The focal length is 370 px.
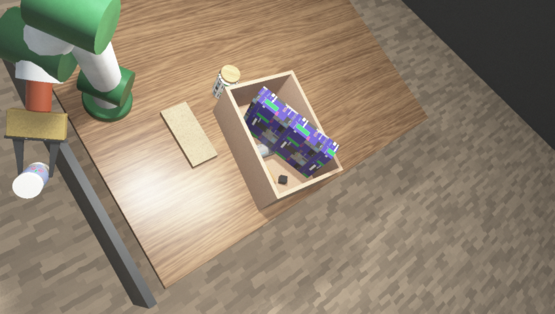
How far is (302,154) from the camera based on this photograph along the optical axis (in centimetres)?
117.6

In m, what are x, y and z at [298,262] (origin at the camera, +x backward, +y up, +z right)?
(-2.014, -0.570, 0.111)

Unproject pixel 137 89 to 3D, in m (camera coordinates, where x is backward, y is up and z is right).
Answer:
(-1.220, 0.219, -0.459)

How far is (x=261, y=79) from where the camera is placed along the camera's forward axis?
1.213m

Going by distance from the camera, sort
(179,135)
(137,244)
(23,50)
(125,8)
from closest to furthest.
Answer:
1. (23,50)
2. (179,135)
3. (125,8)
4. (137,244)

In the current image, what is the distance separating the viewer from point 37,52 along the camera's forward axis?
2.335ft

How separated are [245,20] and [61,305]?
1400mm

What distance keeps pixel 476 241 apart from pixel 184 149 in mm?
2227

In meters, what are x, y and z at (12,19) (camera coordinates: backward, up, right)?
(-0.702, 0.259, -0.499)

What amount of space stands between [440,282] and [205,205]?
1801 mm

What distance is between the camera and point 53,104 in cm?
181.2

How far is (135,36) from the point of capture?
1.282 metres

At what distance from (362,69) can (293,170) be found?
2.032 ft

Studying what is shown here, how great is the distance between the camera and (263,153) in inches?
49.59

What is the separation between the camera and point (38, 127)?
77.2 centimetres

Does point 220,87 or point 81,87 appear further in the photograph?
point 220,87

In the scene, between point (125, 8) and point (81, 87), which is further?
point (125, 8)

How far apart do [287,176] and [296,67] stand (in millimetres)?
480

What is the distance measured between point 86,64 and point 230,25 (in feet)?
2.483

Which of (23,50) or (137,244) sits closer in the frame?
(23,50)

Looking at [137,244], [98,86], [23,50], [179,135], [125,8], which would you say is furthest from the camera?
[137,244]

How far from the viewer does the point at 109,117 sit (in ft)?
3.686

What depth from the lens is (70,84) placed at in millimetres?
1145
